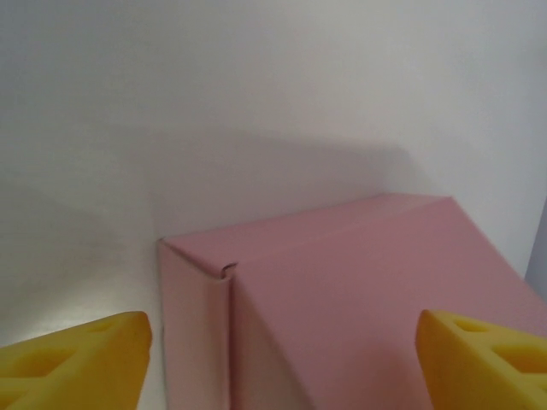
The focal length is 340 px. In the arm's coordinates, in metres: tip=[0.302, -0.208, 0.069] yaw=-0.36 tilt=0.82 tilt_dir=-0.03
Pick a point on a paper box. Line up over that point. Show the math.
Paper box: at (291, 312)
Where the gripper would land: (277, 329)
Error right in the image ≈ -0.001 m
Error up in the image ≈ 0.007 m
Image right, in the arm's axes = (cos(yaw), sin(yaw)) = (cos(-0.36), sin(-0.36)) = (0.936, -0.352)
Image up, in the arm's axes = (-sin(yaw), cos(yaw)) = (0.352, 0.936)
Move = error right × image right + error up × image up = -0.001 × (0.936, -0.352) + 0.007 × (0.352, 0.936) = (0.002, 0.007) m
Goal = tip + move = (0.302, -0.208) + (0.002, 0.007) = (0.304, -0.201) m
Distance to move = √(0.002² + 0.007²) = 0.007 m
Lined up before moving (within 0.02 m)? 0.007 < 0.02, so yes
